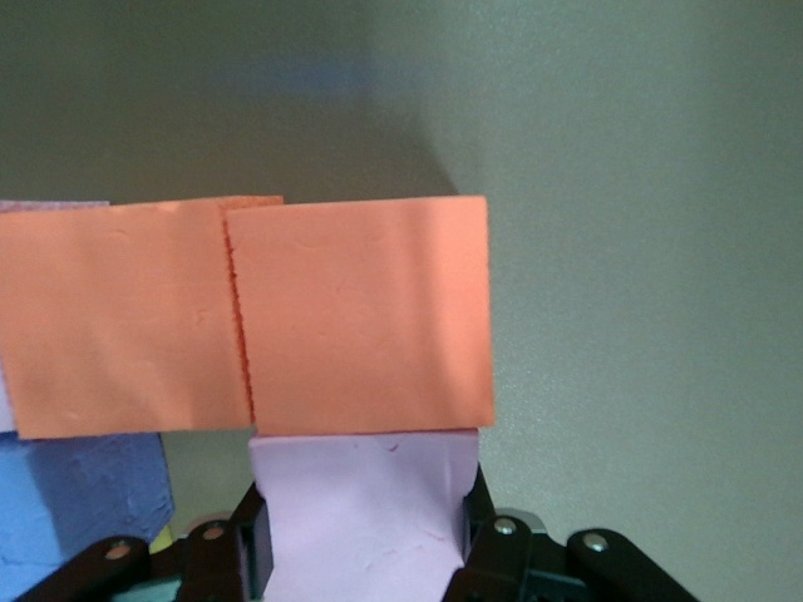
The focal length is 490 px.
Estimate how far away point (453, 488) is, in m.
0.126
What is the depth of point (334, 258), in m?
0.119
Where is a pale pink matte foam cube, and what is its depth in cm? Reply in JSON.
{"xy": [364, 514], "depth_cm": 12.6}
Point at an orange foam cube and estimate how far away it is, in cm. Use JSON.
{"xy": [359, 312], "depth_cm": 12.1}
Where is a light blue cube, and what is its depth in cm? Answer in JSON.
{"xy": [74, 509], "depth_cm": 13.7}
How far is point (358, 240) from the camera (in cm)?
11.8
